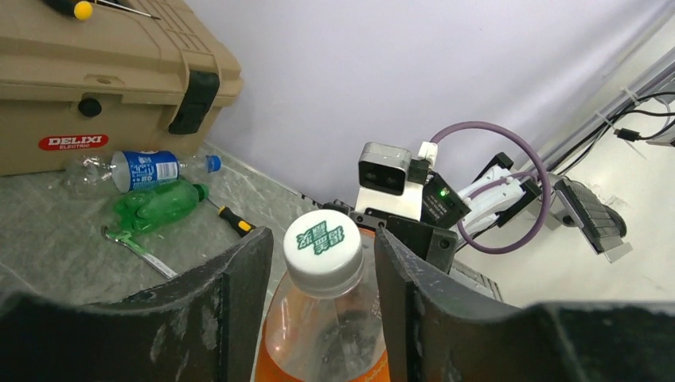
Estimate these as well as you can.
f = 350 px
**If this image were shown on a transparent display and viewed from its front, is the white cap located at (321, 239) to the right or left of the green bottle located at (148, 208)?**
right

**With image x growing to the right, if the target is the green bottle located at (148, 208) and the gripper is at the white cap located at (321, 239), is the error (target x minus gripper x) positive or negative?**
negative

